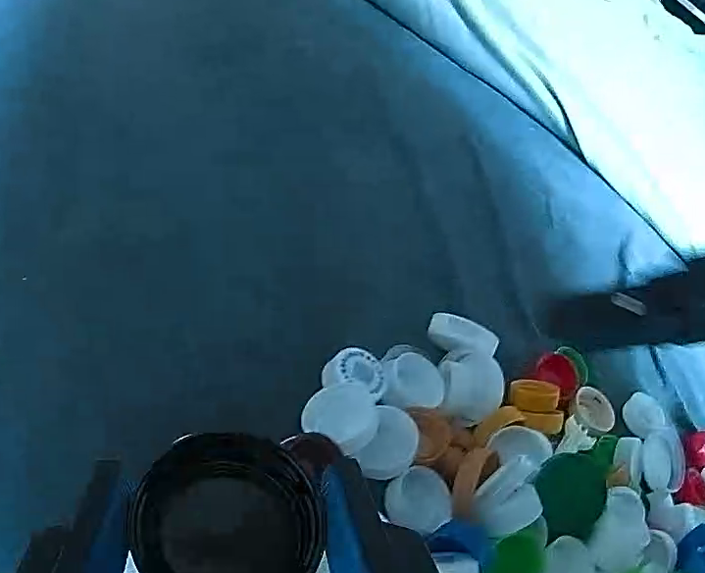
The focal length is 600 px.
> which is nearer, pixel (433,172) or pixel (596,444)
That would be pixel (596,444).
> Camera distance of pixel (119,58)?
Roughly 407 mm.
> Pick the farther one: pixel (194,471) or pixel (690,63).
Pixel (690,63), by depth.
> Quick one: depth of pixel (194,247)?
Estimated at 307 mm.
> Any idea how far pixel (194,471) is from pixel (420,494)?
roughly 150 mm
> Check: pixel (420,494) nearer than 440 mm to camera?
Yes
